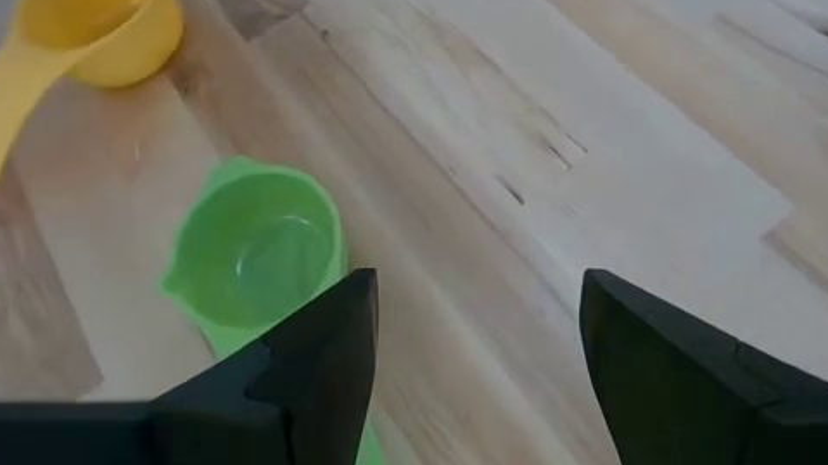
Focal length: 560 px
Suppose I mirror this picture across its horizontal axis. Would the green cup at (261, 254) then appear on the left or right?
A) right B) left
B
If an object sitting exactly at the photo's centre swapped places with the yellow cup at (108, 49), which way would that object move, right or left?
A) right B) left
B
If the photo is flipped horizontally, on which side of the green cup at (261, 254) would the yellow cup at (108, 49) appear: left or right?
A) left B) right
B
